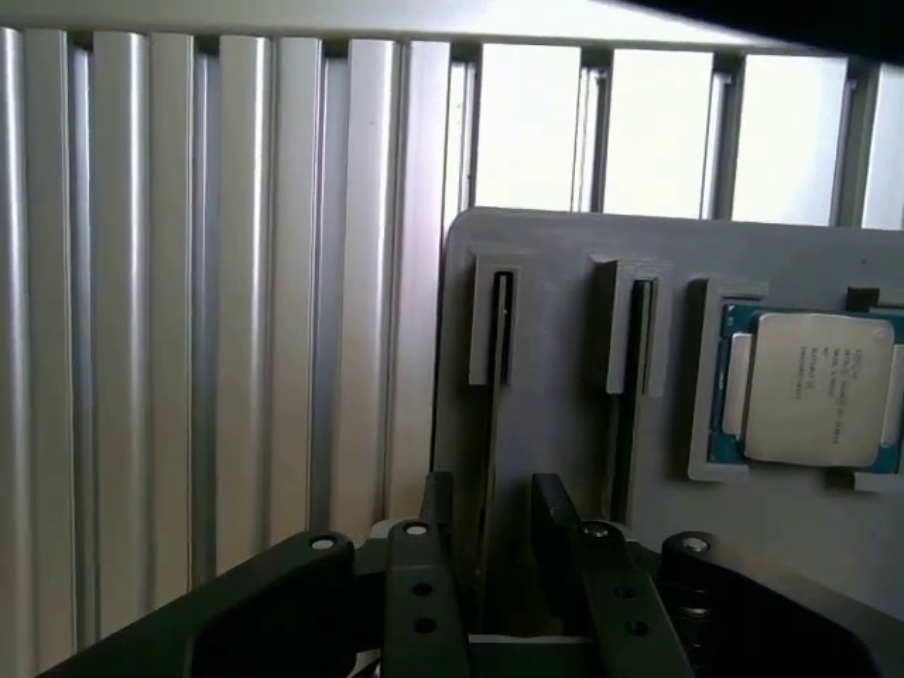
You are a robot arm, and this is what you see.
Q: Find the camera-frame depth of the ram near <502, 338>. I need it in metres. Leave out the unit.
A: 0.146
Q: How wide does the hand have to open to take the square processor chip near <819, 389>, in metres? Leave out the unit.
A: 0.039
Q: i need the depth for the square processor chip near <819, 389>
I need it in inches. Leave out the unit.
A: 6.0
